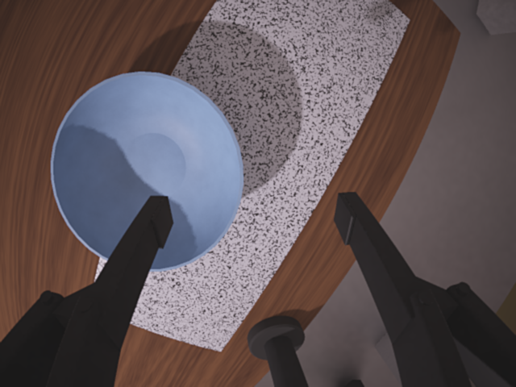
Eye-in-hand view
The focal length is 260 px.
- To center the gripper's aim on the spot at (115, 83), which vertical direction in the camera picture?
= up
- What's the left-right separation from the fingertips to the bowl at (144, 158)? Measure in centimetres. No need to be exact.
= left: 12
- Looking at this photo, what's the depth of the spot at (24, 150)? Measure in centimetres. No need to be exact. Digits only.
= 23
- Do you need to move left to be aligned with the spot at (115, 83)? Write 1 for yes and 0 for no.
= 1
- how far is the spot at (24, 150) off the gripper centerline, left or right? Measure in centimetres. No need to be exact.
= left: 29
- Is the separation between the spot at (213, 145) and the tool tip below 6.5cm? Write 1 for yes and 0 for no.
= 0
